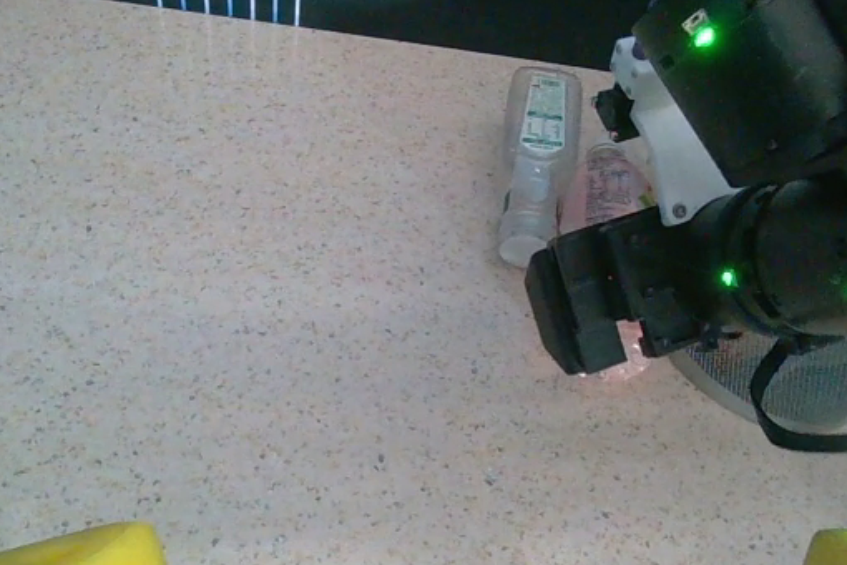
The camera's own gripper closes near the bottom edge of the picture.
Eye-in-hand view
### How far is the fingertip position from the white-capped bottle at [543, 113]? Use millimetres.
approximately 437 mm

